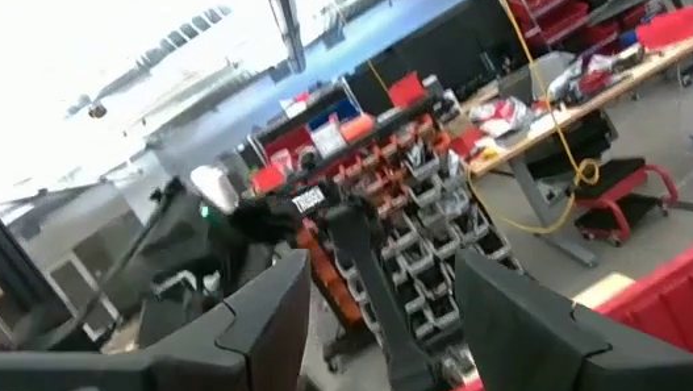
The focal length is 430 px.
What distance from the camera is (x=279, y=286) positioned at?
0.080 metres

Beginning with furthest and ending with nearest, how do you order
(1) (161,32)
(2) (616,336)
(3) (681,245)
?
(1) (161,32), (3) (681,245), (2) (616,336)

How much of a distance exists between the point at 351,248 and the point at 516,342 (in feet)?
1.874

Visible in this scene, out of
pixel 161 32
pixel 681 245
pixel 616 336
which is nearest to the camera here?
pixel 616 336

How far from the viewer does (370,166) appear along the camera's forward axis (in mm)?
2110

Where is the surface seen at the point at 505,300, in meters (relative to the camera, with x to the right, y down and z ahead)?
(0.029, 0.019, 0.078)

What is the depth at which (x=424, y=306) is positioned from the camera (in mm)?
2167

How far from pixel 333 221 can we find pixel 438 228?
1587 mm

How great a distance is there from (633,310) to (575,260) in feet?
6.927

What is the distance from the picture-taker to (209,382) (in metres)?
0.045

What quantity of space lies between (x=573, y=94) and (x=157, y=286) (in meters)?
2.438

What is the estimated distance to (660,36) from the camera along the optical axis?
2153 mm

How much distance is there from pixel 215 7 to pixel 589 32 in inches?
136.55

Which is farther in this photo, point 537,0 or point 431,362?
point 537,0

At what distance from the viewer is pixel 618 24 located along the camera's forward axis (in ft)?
12.453

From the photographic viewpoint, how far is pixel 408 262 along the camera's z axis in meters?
2.165

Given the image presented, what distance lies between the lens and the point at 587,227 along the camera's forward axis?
2.321 metres

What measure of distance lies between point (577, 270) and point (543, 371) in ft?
7.986

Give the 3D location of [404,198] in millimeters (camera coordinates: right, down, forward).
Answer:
(290, 13, 2137)

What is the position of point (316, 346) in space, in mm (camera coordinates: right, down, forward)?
(-218, 1085, 3034)

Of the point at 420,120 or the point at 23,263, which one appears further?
the point at 420,120

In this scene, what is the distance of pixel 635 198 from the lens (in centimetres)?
227.5

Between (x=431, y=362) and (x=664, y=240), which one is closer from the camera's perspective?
(x=431, y=362)
